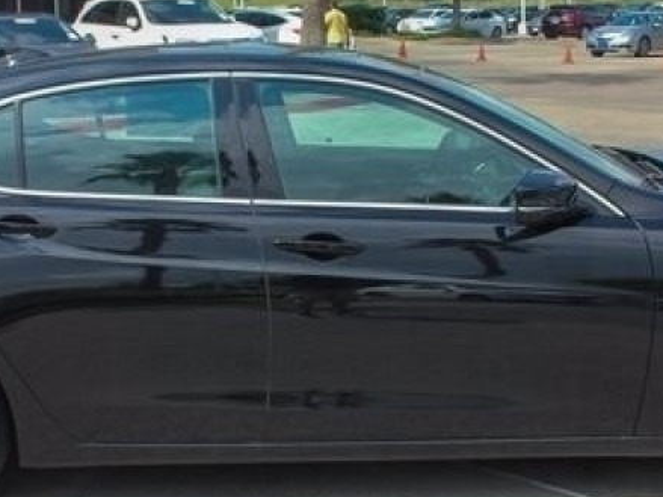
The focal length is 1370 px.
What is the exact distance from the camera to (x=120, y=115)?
180 inches

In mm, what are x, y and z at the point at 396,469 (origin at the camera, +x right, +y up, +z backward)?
(241, -817, -5054)

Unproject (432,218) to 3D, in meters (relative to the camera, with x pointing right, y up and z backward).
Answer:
(0.33, 0.10, -4.45)

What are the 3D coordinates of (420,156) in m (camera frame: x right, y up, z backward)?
(0.30, 0.31, -4.56)

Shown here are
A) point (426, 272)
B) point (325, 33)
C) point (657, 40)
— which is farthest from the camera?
point (657, 40)

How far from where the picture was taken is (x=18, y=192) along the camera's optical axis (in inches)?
177

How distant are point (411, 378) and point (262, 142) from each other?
918 millimetres

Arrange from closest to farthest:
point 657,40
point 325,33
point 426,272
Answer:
point 426,272
point 325,33
point 657,40

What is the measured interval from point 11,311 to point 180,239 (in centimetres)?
59

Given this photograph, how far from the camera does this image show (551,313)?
443 centimetres

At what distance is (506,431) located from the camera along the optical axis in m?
4.53

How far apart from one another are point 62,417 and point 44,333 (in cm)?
29

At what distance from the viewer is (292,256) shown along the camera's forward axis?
439cm

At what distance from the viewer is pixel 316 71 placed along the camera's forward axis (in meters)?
4.60

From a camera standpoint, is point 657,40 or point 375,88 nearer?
point 375,88

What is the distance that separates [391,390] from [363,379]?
0.10 meters

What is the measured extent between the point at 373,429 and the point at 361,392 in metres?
0.14

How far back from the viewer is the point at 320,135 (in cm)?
460

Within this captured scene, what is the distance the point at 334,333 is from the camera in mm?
4406

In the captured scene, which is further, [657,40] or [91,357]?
[657,40]

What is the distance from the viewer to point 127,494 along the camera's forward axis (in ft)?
16.0

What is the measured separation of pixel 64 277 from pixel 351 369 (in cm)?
97
